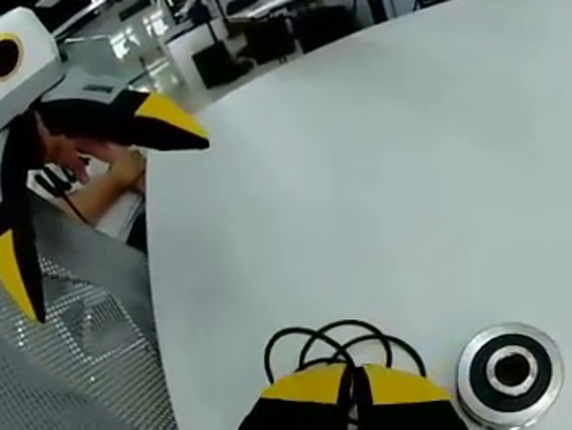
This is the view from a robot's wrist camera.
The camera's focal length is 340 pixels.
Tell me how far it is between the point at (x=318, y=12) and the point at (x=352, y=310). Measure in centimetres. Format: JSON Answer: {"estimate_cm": 252.1}
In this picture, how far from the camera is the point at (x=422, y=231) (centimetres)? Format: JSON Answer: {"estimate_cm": 18.2}
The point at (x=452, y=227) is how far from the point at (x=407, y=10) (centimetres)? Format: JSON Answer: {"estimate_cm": 196.6}
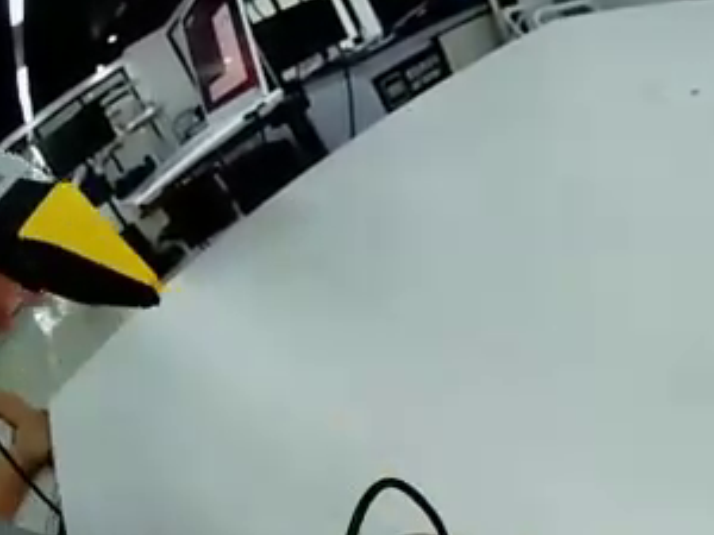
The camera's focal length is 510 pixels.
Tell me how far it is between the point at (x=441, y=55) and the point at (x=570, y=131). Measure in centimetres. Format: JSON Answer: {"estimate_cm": 188.6}
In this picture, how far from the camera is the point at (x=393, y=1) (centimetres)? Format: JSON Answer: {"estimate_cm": 284.2}
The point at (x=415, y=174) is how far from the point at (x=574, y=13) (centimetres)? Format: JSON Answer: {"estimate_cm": 172.7}
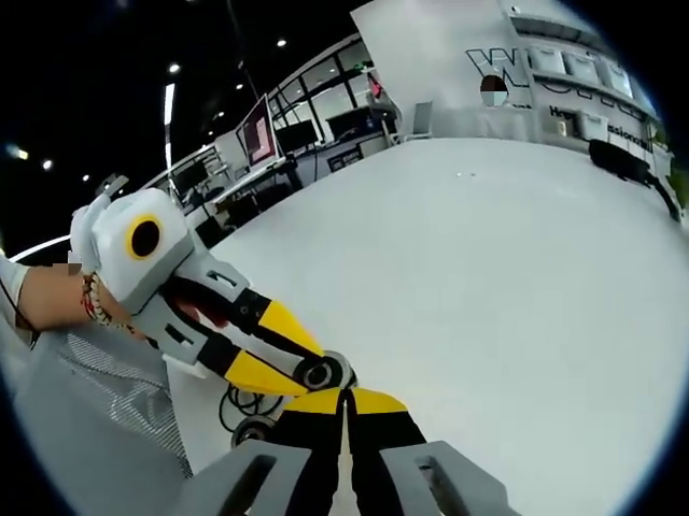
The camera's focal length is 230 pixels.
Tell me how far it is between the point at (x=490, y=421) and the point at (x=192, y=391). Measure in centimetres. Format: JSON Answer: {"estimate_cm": 25.5}
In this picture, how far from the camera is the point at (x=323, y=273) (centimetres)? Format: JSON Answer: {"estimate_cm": 25.8}
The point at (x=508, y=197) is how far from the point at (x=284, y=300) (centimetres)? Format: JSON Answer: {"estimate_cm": 35.1}
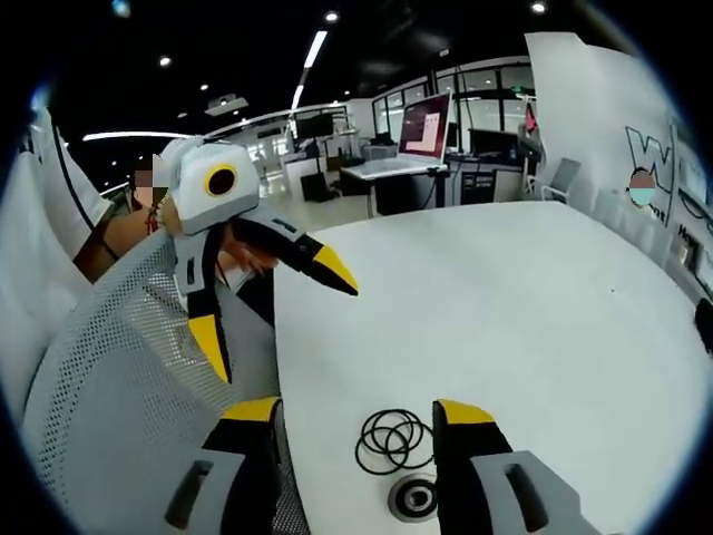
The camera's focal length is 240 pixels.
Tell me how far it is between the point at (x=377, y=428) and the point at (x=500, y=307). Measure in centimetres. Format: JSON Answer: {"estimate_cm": 22.6}
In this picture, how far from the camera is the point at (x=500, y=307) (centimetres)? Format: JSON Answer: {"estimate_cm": 27.9}
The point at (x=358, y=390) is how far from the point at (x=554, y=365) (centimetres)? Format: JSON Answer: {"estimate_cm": 22.6}
